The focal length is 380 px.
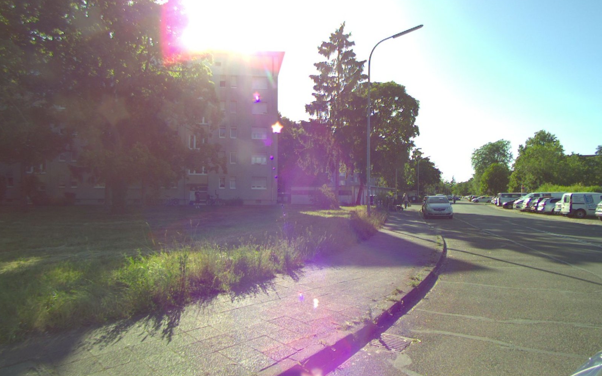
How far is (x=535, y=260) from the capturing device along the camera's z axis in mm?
9025

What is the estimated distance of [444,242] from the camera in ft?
41.2

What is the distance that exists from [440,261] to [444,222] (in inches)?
506

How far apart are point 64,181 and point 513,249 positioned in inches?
1604

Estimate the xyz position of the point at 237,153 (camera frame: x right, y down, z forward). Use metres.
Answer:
(-6.95, -3.63, 40.57)

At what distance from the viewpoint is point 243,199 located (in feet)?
133

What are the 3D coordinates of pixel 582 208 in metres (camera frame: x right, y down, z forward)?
(19.82, 1.41, 27.83)

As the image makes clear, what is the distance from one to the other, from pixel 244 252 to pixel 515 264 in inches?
238

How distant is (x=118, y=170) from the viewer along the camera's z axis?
16193mm

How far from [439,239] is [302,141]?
23.6m

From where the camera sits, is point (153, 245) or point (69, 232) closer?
point (153, 245)

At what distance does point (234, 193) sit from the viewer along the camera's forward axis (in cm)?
4042

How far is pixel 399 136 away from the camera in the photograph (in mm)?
39775

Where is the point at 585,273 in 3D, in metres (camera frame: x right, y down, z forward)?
(5.46, 1.60, 7.58)

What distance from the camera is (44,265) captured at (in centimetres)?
617

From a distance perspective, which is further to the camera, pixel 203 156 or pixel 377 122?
pixel 377 122

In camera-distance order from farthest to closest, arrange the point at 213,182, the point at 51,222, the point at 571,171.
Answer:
the point at 571,171, the point at 213,182, the point at 51,222

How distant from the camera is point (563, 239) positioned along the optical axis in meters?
13.5

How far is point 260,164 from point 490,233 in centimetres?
2850

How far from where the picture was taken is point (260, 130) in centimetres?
4115

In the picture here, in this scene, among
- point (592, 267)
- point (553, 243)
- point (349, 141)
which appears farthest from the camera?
point (349, 141)

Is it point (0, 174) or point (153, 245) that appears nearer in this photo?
point (153, 245)

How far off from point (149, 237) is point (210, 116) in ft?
49.2
